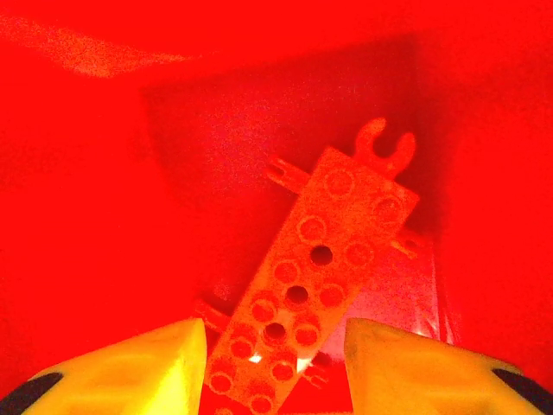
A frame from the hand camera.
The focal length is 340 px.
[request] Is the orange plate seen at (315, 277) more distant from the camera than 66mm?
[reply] yes
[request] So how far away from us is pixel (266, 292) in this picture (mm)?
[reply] 113
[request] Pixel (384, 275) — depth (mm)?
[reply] 121
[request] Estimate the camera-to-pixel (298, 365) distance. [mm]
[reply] 117
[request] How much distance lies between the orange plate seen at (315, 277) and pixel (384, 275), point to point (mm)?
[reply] 28
